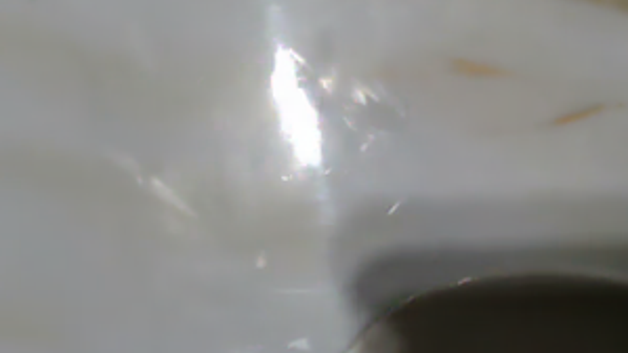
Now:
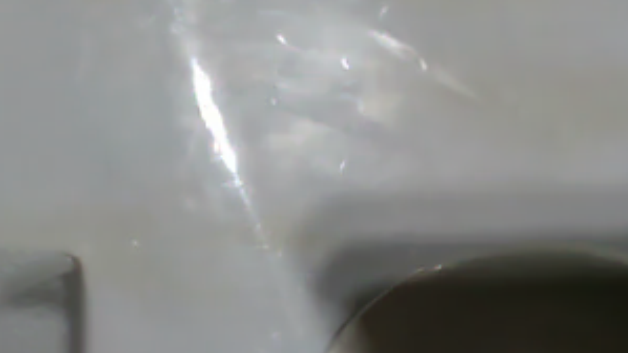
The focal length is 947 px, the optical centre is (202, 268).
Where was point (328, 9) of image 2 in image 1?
[55, 117]
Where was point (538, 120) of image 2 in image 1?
[241, 238]
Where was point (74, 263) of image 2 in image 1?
out of view
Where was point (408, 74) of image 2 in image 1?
[125, 184]
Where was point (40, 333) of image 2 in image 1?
out of view
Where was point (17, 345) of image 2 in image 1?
out of view
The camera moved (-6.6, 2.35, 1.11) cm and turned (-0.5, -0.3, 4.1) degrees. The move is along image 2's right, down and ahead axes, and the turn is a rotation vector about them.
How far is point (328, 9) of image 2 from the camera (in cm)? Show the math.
In image 1: (55, 117)
Lens distortion: small
Corrected for the turn = (55, 117) rotated by (0.5, 0.3, -4.1) degrees = (49, 119)
Parallax in x = 49 - 328 = -279 px
Pixels from centre = 49 - 202 = -153 px
Depth = (focal length · move right - pixels from centre · move ahead) / parallax = (947 · (-6.6) - (-153) · 1.11) / (-279) = (-6250.2 - (-169.83)) / (-279) = -6080.37 / (-279) = 21.8 cm
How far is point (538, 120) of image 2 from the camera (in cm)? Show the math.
In image 1: (241, 238)
Lens distortion: small
Corrected for the turn = (241, 238) rotated by (0.5, 0.3, -4.1) degrees = (243, 227)
Parallax in x = 243 - 538 = -295 px
Pixels from centre = 243 - 202 = 41 px
Depth = (focal length · move right - pixels from centre · move ahead) / parallax = (947 · (-6.6) - 41 · 1.11) / (-295) = (-6250.2 - 45.51) / (-295) = -6295.71 / (-295) = 21.3 cm
